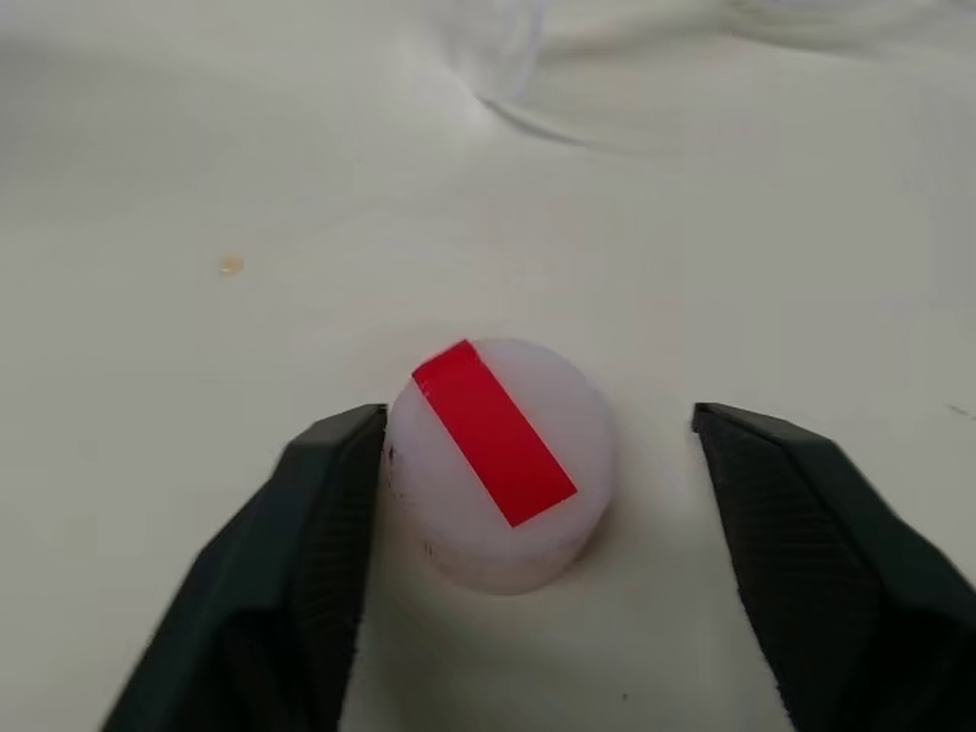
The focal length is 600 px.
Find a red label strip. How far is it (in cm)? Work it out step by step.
Pixel: (523, 476)
Edges: (441, 353), (545, 509)
Apparent span = sqrt((545 - 441)^2 + (509 - 353)^2) = 187 px
Physical span: about 2.9 cm
Depth = focal length * physical span / apparent span = 600 * 2.9 / 187 = 9.3 cm
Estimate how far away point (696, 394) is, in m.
0.106
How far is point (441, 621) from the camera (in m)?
0.093
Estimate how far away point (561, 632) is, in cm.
9.1
